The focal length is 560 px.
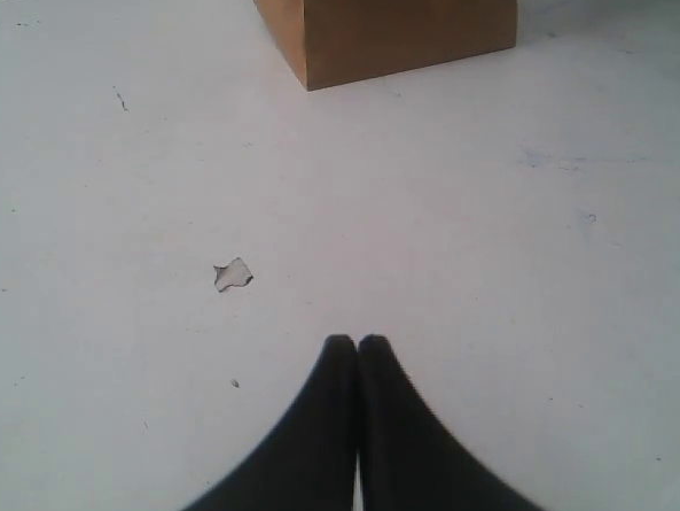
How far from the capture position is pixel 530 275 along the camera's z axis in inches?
12.44

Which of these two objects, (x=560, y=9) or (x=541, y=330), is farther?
(x=560, y=9)

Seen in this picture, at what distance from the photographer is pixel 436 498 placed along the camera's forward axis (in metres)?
0.066

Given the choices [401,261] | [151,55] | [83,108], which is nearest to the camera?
[401,261]

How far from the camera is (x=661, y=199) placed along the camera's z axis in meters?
0.365

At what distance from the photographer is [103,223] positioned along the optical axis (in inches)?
13.51

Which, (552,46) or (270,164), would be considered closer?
(270,164)

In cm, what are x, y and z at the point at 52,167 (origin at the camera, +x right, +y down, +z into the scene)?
(-19.3, -6.0, 38.3)

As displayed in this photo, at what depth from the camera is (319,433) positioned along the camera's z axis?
8.1 centimetres

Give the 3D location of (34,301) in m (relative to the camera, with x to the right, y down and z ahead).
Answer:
(-0.158, 0.023, 0.300)

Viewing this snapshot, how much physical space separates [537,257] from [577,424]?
4.07 inches

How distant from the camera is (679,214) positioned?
1.160 feet

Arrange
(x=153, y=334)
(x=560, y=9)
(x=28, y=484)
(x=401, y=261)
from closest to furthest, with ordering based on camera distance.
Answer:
(x=28, y=484) → (x=153, y=334) → (x=401, y=261) → (x=560, y=9)

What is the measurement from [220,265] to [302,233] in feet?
0.170

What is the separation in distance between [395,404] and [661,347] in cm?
24.5

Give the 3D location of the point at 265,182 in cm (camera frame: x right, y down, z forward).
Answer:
(-5.0, -4.9, 37.4)

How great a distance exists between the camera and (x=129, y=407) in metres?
0.258

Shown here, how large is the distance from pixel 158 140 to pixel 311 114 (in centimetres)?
11.5

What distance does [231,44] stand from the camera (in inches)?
20.47

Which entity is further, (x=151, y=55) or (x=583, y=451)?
(x=151, y=55)

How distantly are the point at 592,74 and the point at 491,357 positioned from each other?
1.091ft

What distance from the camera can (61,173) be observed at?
0.378 m

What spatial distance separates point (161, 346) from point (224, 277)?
0.168 ft
